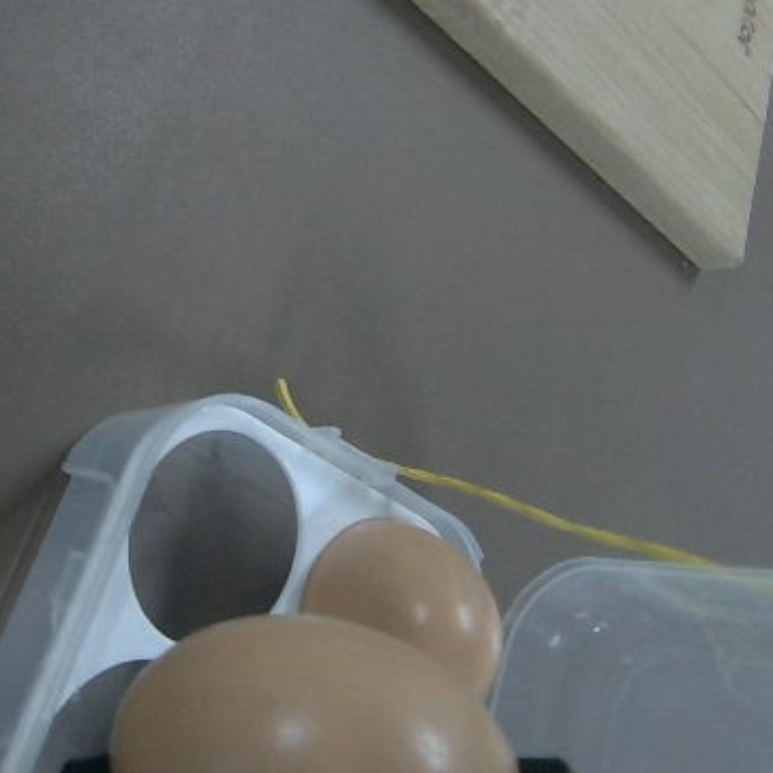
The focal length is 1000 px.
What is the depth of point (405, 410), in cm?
28.0
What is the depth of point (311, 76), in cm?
27.6
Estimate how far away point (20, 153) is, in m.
0.220
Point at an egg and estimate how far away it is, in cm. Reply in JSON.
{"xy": [255, 692], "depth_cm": 14.3}
